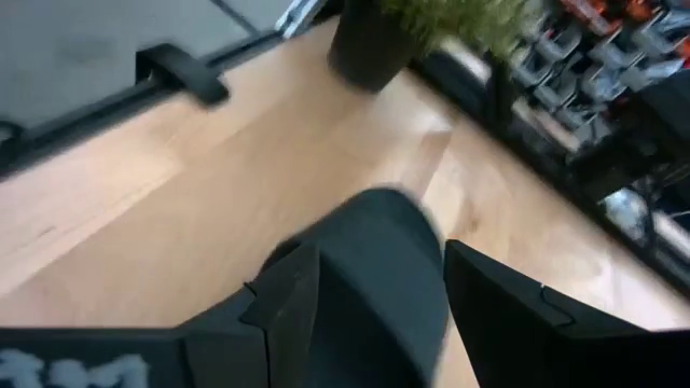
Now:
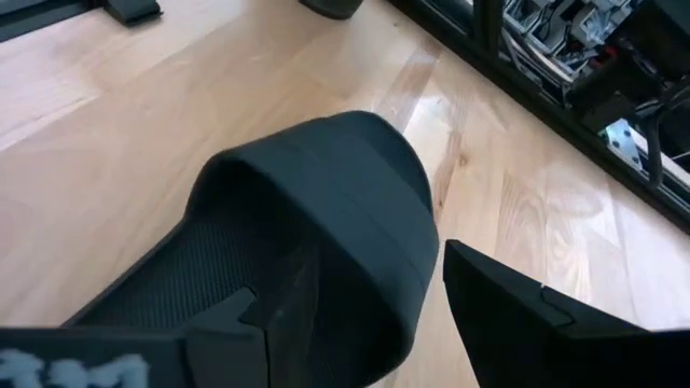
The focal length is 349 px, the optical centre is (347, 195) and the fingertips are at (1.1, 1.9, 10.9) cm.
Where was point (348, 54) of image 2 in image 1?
[377, 126]
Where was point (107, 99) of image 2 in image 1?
[188, 172]
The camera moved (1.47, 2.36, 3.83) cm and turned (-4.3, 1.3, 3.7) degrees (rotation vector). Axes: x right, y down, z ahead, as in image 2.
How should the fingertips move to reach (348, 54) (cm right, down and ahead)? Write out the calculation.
In image 1: (377, 126)
Lens distortion: small
Without the rotation = (377, 126) rotated by (4.3, -1.3, -3.7) degrees = (364, 97)
Disparity in y = 97 - 54 = 43 px
Pixels from centre = 97 - 195 = -98 px
Depth = (focal length * move down - pixels from centre * move ahead) / disparity = (349 * 2.36 - (-98) * 3.83) / 43 = (823.64 - (-375.34)) / 43 = 1198.98 / 43 = 27.9 cm
Right of the camera = (x - centre x) * depth / focal length = (348 - 347) * 27.9 / 349 = 0.1 cm
Down from the camera = (y - centre y) * depth / focal length = (54 - 195) * 27.9 / 349 = -11.3 cm
Offset = (right, down, depth) - fingertips = (0.1, -11.3, 27.9) - (1.1, 1.9, 10.9) = (-1.0, -13.2, 17.0) cm
Between the fingers? no
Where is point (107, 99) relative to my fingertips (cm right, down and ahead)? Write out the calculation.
In image 1: (188, 172)
Lens distortion: small
Without the rotation = (188, 172) rotated by (4.3, -1.3, -3.7) degrees = (175, 156)
Disparity in x = 175 - 107 = 68 px
Pixels from centre = 175 - 347 = -172 px
Depth = (focal length * move right - pixels from centre * move ahead) / disparity = (349 * 1.47 - (-172) * 3.83) / 68 = (513.03 - (-658.76)) / 68 = 1171.79 / 68 = 17.2 cm
Right of the camera ≈ -12.0 cm
Down from the camera ≈ -4.8 cm
Offset = (right, down, depth) - fingertips = (-12.0, -4.8, 17.2) - (1.1, 1.9, 10.9) = (-13.1, -6.7, 6.3) cm
Between the fingers? no
